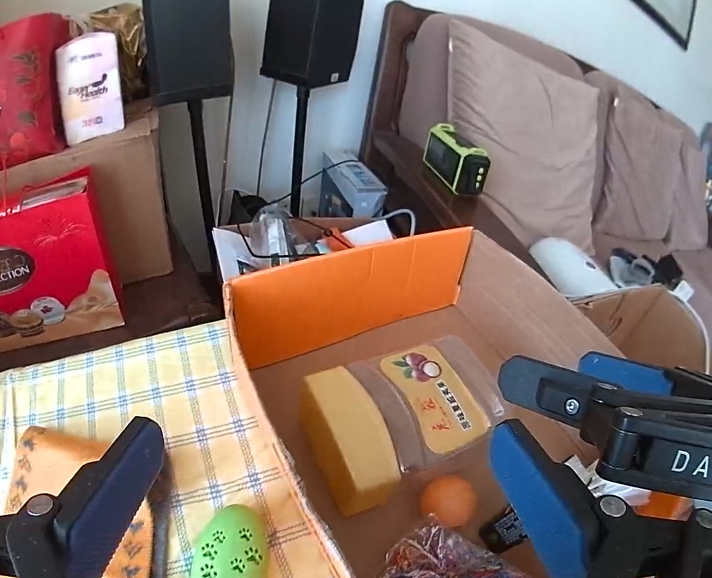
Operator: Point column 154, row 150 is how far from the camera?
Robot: 49.1 centimeters
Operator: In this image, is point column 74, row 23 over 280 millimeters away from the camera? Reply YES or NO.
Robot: YES
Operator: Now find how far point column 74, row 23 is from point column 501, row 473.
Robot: 69.2 centimeters
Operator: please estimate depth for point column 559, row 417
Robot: 12.3 centimeters
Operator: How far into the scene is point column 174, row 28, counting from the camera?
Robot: 45.2 centimeters
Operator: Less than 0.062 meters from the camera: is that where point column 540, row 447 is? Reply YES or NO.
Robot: NO
